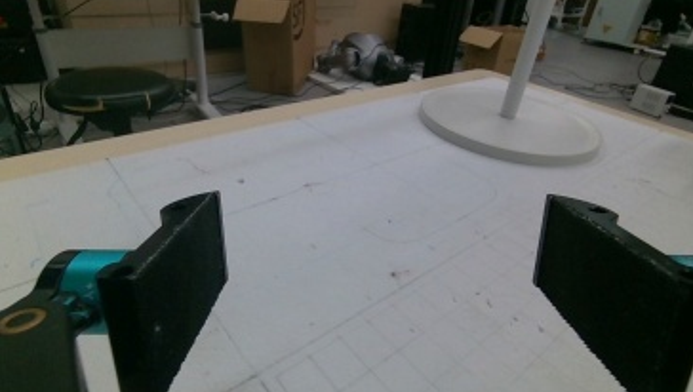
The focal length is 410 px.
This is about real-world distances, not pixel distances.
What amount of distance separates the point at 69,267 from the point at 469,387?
0.606 feet

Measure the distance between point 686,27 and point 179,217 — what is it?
4.902 metres

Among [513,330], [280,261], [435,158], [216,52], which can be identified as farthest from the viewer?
[216,52]

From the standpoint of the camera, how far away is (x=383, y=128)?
46.7 cm

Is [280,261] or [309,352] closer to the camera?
[309,352]

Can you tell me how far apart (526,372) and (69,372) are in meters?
0.216

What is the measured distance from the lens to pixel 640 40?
13.056 feet

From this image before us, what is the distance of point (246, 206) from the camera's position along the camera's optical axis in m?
0.313

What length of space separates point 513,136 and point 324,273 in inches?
11.67

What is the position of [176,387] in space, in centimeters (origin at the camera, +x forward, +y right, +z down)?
(18.6, -7.8, 8.7)

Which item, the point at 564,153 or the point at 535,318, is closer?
the point at 535,318

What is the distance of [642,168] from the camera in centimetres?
43.9

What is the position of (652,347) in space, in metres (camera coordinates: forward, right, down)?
(0.067, 0.050, 0.025)

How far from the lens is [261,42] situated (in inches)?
89.94

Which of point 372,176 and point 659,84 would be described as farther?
point 659,84

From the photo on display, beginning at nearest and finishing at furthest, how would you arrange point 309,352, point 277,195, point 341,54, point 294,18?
point 309,352, point 277,195, point 294,18, point 341,54

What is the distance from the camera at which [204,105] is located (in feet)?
6.438

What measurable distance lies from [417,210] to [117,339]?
0.924 ft

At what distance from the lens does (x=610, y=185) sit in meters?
0.398

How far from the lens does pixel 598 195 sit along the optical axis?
1.242 feet

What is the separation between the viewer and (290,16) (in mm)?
2181

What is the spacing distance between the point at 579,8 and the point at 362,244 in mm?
5149

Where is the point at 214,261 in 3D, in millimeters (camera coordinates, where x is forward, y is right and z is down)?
(94, -30, 15)
